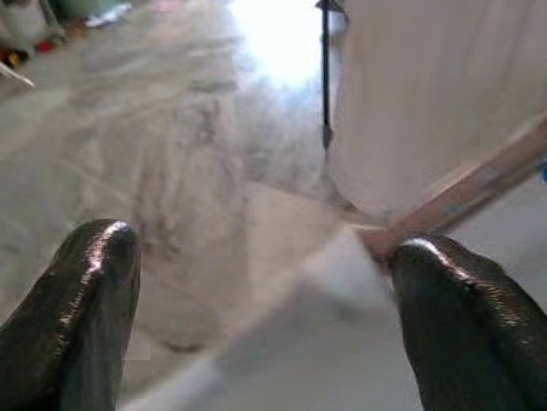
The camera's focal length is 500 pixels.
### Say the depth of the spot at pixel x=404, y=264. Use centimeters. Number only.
9.4

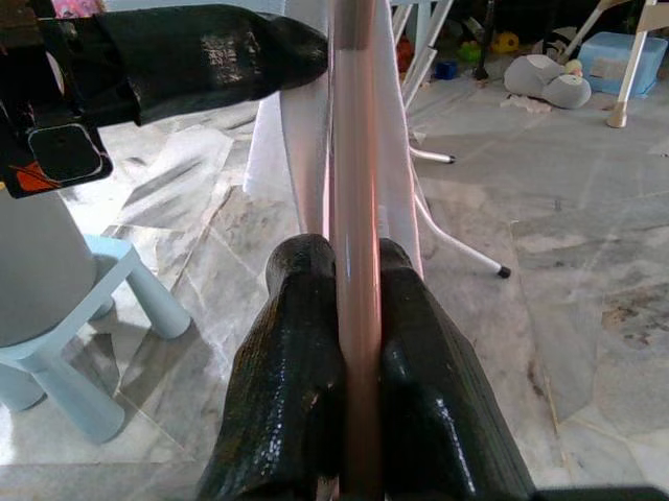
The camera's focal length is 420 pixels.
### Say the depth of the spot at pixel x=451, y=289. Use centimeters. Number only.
110.4

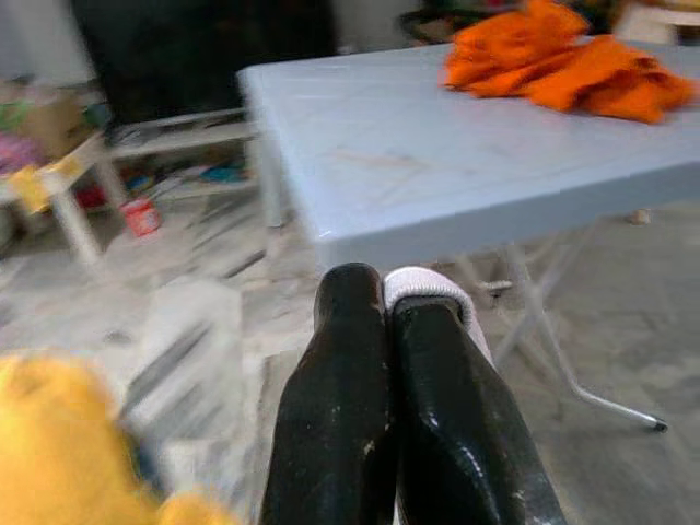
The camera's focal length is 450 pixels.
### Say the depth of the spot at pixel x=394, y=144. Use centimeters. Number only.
48.8

